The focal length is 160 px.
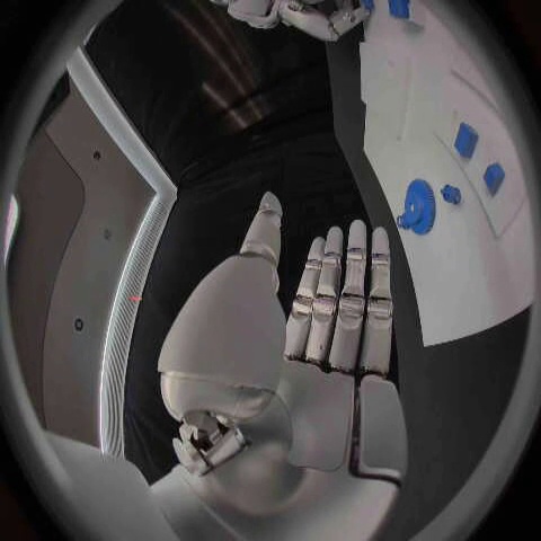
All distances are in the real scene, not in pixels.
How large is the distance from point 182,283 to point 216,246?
14.63 inches

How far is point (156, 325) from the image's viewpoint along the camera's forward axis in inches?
40.63

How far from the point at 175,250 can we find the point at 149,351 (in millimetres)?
752

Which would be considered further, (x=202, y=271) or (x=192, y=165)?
(x=192, y=165)

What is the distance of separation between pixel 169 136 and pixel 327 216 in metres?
1.649

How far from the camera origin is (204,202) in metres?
1.234

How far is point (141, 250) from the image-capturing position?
1242mm

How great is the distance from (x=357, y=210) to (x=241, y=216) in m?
0.721

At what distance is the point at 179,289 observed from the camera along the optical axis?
1026 mm

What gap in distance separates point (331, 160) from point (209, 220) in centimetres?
97.4

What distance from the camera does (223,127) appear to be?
1.079 metres

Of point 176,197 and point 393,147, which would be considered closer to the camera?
point 393,147

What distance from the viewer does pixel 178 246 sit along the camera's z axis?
3.904 ft

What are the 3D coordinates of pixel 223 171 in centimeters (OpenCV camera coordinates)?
(-45.7, -74.4, 127.9)

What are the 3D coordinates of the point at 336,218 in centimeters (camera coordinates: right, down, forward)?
(34.2, -22.5, 75.4)

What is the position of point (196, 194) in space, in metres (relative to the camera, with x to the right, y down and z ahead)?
(-0.755, -0.609, 1.342)

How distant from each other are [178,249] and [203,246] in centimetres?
32.8

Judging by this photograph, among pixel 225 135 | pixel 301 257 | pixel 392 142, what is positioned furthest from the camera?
pixel 225 135

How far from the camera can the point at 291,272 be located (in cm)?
73.3

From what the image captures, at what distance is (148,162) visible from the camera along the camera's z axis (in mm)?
1219

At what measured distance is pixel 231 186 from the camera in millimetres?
1152

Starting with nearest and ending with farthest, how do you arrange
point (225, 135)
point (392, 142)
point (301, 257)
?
point (392, 142) < point (301, 257) < point (225, 135)

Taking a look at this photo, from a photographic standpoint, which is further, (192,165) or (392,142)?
(192,165)
